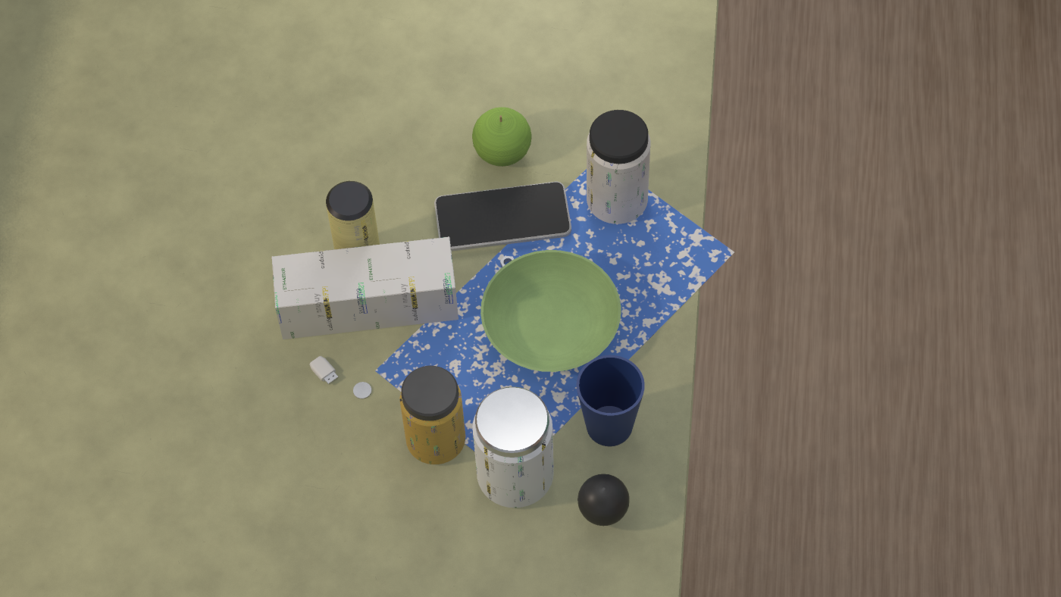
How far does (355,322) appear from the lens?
8.280ft

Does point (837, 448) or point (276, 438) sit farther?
point (837, 448)

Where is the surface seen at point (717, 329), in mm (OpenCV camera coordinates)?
(288, 49, 3389)

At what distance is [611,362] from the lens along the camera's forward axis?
95.08 inches

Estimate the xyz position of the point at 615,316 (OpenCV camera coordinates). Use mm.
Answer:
(98, 20, 2514)

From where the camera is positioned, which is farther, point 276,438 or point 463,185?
point 463,185

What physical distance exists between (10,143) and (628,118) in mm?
768

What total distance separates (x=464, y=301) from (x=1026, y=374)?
3.758 feet

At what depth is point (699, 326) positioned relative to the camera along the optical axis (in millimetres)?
3393

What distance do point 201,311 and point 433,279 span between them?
28.4 cm

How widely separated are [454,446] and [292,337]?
0.818 feet

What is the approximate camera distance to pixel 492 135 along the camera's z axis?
2.603 meters

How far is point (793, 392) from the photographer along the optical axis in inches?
131.17

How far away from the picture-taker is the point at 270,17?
277.3 cm

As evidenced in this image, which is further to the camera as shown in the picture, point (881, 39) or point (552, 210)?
point (881, 39)

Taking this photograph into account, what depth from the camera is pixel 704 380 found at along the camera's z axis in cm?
334.5

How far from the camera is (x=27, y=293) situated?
257.7 cm
